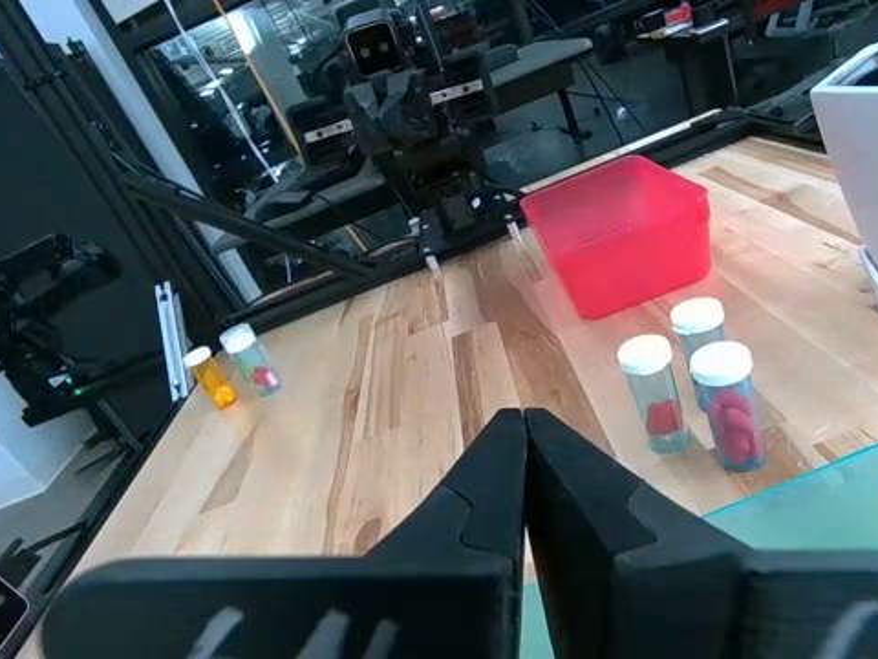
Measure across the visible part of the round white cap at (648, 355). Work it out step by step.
True size ≈ 2.7 cm
Endpoints: (617, 355), (672, 355)
Apparent size = 672 - 617 = 55 px
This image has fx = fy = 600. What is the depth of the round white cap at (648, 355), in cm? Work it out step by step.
Depth = focal length · true size / apparent size = 600 · 2.7 / 55 = 29.5 cm
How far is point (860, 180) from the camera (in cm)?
31.3
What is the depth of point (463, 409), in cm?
43.1
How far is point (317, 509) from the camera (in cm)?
39.2
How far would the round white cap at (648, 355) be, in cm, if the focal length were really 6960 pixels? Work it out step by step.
Depth = focal length · true size / apparent size = 6960 · 2.7 / 55 = 341.7 cm
